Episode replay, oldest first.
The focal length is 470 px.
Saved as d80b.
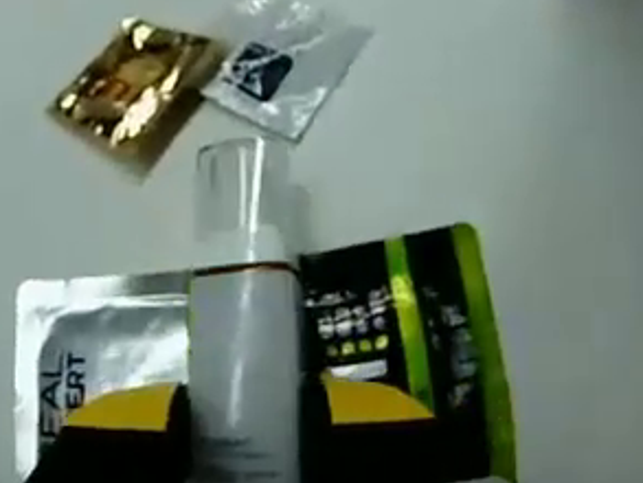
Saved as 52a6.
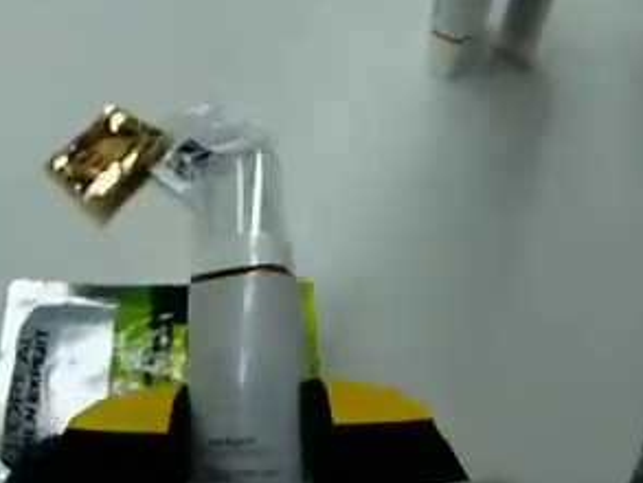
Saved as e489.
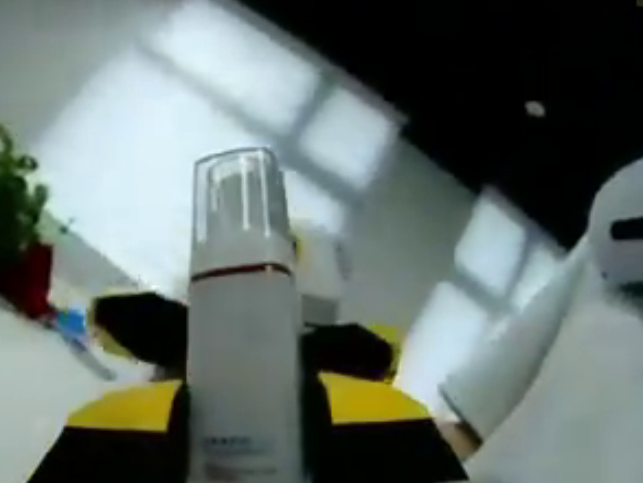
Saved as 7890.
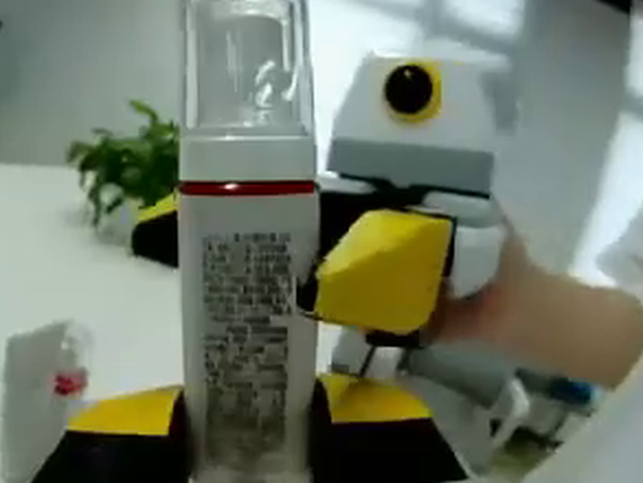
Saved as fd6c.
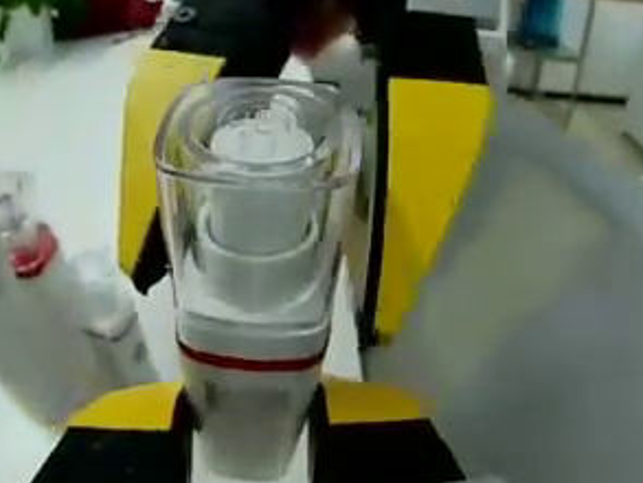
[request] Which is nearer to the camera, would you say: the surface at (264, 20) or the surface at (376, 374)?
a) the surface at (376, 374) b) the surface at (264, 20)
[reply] b
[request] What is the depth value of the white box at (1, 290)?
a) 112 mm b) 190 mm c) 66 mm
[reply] b
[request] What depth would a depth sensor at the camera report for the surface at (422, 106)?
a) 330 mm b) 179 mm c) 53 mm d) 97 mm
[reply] d
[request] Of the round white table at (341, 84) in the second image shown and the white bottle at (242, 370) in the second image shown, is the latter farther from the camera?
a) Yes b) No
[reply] b
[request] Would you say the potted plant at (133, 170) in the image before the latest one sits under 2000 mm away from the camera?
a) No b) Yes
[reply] b
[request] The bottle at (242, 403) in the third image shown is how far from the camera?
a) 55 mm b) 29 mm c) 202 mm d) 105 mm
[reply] d
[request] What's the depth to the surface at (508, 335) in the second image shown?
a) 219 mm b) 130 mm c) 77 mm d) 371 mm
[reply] a
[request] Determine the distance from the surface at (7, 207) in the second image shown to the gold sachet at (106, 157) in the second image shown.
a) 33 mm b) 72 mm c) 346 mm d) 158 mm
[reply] b
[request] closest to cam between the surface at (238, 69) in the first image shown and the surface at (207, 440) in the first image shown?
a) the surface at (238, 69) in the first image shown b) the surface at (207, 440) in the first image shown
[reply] b
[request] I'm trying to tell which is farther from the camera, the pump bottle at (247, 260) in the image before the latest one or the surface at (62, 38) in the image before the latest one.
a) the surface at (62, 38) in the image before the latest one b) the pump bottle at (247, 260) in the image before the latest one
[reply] a
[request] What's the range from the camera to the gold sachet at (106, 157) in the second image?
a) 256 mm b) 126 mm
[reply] a
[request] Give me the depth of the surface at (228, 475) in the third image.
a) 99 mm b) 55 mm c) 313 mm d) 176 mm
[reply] a
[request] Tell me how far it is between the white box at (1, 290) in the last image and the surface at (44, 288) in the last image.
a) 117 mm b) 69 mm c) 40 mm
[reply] c
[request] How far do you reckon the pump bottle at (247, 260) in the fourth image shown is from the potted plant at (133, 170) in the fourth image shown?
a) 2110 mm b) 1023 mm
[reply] b
